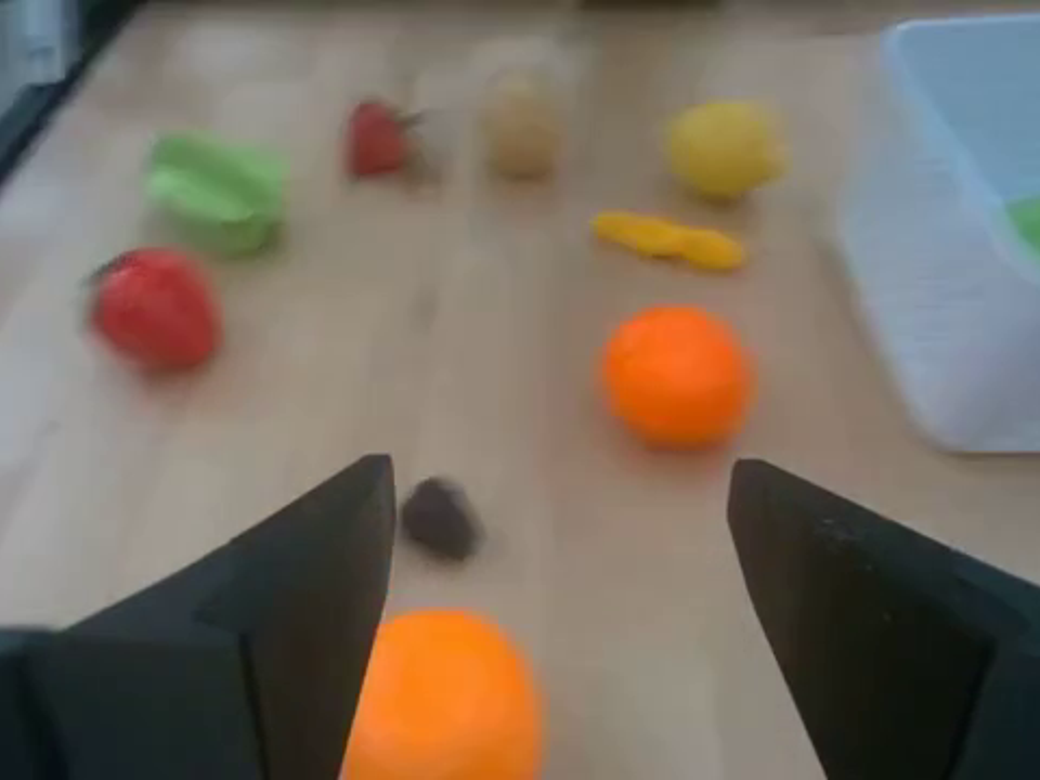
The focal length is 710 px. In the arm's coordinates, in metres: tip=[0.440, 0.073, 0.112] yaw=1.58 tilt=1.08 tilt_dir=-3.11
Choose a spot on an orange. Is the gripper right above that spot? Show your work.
Orange: at (440, 694)
Spot straight below the gripper: (551, 725)
Offset right in the image ≈ -0.027 m
Offset up in the image ≈ -0.005 m (measured in the arm's xy plane; from this camera angle, the point appears above the landing spot)
Image right, in the arm's axes = (cos(yaw), sin(yaw)) = (cos(1.58), sin(1.58)) = (-0.009, 1.000)
Image up, in the arm's axes = (-sin(yaw), cos(yaw)) = (-1.000, -0.009)
Move = offset right · image right + offset up · image up = -0.027 · (-0.009, 1.000) + (-0.005) · (-1.000, -0.009) = (0.005, -0.027) m
Target = tip + move = (0.440, 0.073) + (0.005, -0.027) = (0.445, 0.046) m
Length of the move = √(0.005² + (-0.027)²) = 0.027 m
Lined up (within 0.02 m)? 0.027 ≥ 0.02, so no
